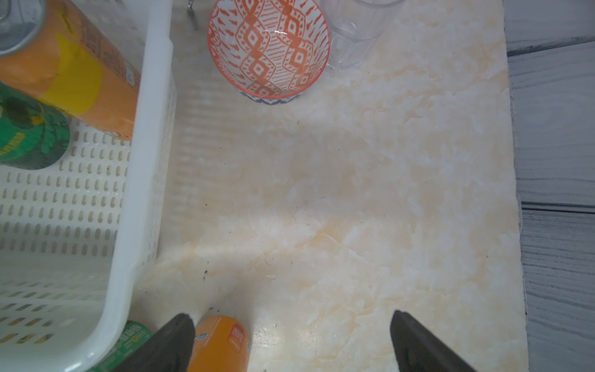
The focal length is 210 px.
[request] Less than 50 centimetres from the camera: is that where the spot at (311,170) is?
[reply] Yes
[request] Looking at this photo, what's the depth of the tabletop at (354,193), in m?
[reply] 0.247 metres
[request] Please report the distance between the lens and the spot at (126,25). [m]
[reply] 0.180 metres
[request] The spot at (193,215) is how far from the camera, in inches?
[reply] 9.0 inches
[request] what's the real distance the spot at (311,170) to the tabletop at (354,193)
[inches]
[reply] 2.2 inches
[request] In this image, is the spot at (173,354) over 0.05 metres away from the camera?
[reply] Yes
